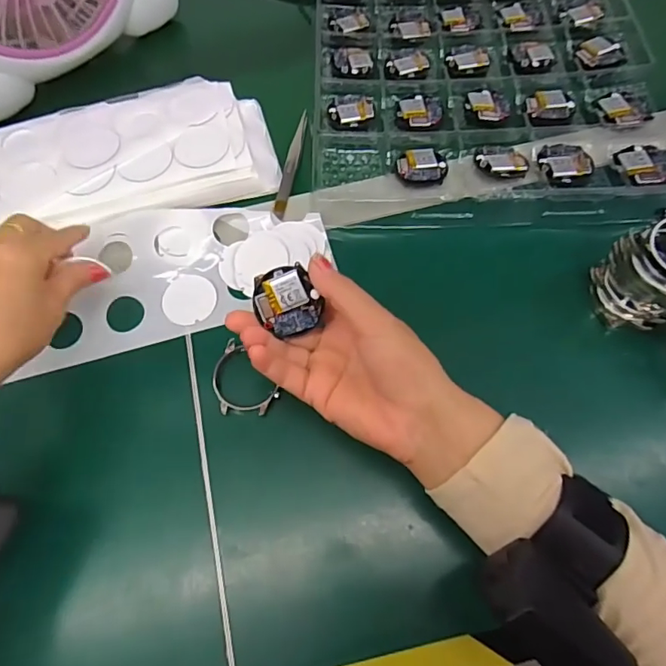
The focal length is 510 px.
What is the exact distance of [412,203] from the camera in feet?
1.348

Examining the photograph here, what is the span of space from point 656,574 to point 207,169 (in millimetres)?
375

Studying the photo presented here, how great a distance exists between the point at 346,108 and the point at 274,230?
0.143 m

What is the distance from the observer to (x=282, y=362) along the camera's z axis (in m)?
0.300

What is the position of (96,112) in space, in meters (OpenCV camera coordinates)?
(-0.202, -0.189, 0.415)

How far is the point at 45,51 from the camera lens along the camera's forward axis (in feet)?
1.489

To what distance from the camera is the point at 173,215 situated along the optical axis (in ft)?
1.282

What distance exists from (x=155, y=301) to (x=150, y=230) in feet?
0.191

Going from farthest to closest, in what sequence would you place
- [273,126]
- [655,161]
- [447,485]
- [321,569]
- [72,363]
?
[273,126]
[655,161]
[72,363]
[321,569]
[447,485]

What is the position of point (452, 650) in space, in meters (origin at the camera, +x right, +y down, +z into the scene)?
(0.064, 0.171, 0.290)

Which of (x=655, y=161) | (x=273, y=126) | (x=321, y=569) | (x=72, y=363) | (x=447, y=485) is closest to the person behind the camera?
(x=447, y=485)

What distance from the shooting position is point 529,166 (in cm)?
40.9

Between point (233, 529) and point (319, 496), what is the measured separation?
5.7cm

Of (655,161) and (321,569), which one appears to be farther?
(655,161)

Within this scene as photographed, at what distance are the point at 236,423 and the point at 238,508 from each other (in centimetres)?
5.3

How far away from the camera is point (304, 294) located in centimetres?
30.2

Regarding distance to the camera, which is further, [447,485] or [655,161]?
[655,161]

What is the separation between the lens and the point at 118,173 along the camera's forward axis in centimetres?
38.7

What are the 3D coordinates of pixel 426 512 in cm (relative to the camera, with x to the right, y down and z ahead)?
(5.5, 10.7, 31.5)

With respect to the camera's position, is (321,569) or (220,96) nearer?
(321,569)

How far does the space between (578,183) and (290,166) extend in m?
0.232

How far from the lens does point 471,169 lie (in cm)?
41.4

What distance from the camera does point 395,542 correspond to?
0.314 meters
